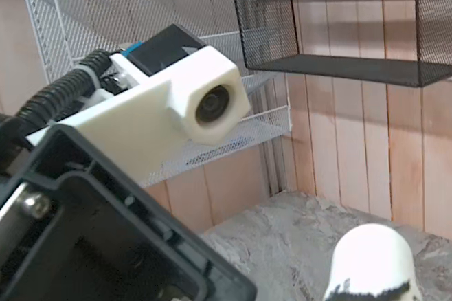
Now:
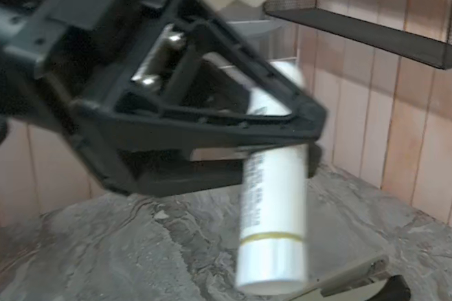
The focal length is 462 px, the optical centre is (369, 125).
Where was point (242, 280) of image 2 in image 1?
moved
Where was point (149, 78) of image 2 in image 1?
moved
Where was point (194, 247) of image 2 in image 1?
out of view
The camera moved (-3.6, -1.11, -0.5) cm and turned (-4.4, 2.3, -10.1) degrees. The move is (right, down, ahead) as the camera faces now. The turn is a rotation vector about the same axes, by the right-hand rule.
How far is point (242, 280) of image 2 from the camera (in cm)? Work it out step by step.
In image 1: it moved, so can't triangulate
Depth ≈ 16.4 cm
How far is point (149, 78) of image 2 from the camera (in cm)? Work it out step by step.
In image 1: it moved, so can't triangulate
Depth ≈ 17.4 cm
